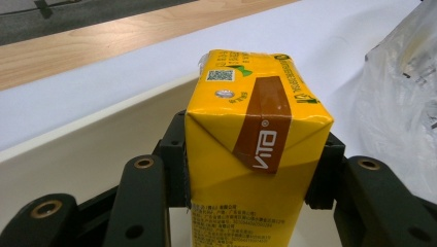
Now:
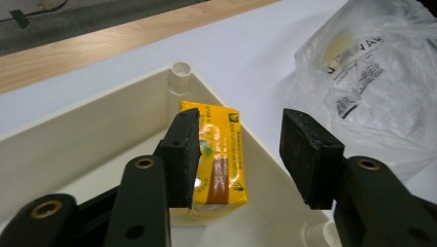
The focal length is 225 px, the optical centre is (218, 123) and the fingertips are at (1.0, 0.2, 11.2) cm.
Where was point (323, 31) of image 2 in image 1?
[409, 26]
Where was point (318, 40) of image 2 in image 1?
[405, 37]
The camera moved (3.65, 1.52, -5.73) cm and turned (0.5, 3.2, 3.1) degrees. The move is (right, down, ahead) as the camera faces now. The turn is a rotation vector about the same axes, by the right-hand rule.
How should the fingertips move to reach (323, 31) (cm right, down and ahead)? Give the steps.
Same point in image 1: (409, 26)
Lens distortion: small
Corrected for the turn = (409, 26) rotated by (-0.5, -3.2, -3.1) degrees = (383, 23)
Disparity in x = 383 - 323 = 60 px
Pixels from centre = 383 - 218 = 165 px
Depth = (focal length * move right - pixels from centre * move ahead) / disparity = (225 * 3.65 - 165 * (-5.73)) / 60 = (821.25 - (-945.45)) / 60 = 1766.7 / 60 = 29.4 cm
Right of the camera ~ 13.9 cm
Down from the camera ~ -12.3 cm
From the fingertips = (right, down, depth) - fingertips = (13.9, -12.3, 29.4) - (1.0, 0.2, 11.2) = (12.9, -12.5, 18.2) cm
Between the fingers? no
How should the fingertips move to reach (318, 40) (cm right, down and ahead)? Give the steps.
Same point in image 1: (405, 37)
Lens distortion: small
Corrected for the turn = (405, 37) rotated by (-0.5, -3.2, -3.1) degrees = (380, 34)
Disparity in x = 380 - 318 = 62 px
Pixels from centre = 380 - 218 = 162 px
Depth = (focal length * move right - pixels from centre * move ahead) / disparity = (225 * 3.65 - 162 * (-5.73)) / 62 = (821.25 - (-928.26)) / 62 = 1749.51 / 62 = 28.2 cm
Right of the camera ~ 12.7 cm
Down from the camera ~ -10.5 cm
From the fingertips = (right, down, depth) - fingertips = (12.7, -10.5, 28.2) - (1.0, 0.2, 11.2) = (11.7, -10.7, 17.0) cm
Between the fingers? no
